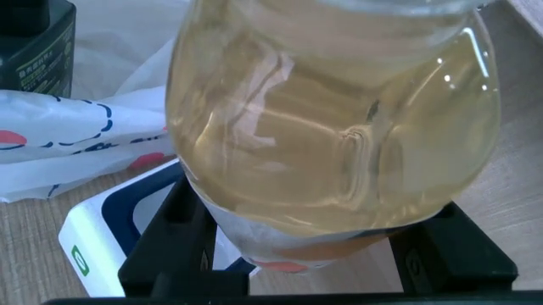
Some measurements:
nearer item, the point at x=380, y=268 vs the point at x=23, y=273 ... the point at x=23, y=273
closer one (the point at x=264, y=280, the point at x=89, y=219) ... the point at x=89, y=219
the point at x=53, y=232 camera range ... 16.1 cm
